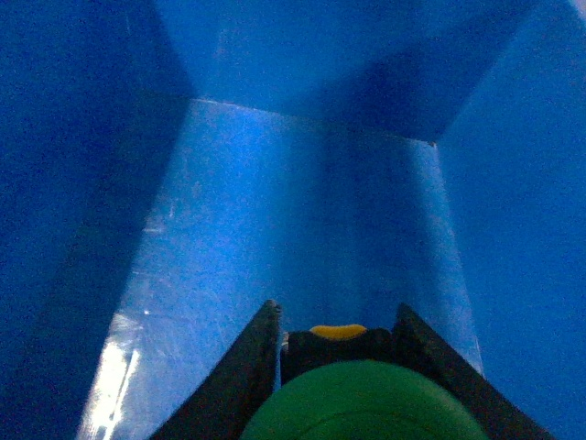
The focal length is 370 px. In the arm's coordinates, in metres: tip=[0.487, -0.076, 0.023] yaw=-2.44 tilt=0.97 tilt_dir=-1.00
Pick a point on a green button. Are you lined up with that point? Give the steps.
Green button: pixel (366, 403)
Going straight down, the gripper lands at: (267, 365)
Error right in the picture ≈ -0.004 m
Error up in the picture ≈ -0.022 m
Picture right, in the arm's axes = (cos(yaw), sin(yaw)) = (cos(-2.44), sin(-2.44)) = (-0.764, -0.645)
Picture up, in the arm's axes = (-sin(yaw), cos(yaw)) = (0.645, -0.764)
Move = error right × picture right + error up × picture up = -0.004 × (-0.764, -0.645) + (-0.022) × (0.645, -0.764) = (-0.011, 0.019) m
New position = tip + move = (0.487, -0.076) + (-0.011, 0.019) = (0.476, -0.057) m
Distance to move = √((-0.011)² + 0.019²) = 0.022 m
Lined up (within 0.02 m)? 0.022 ≥ 0.02, so no
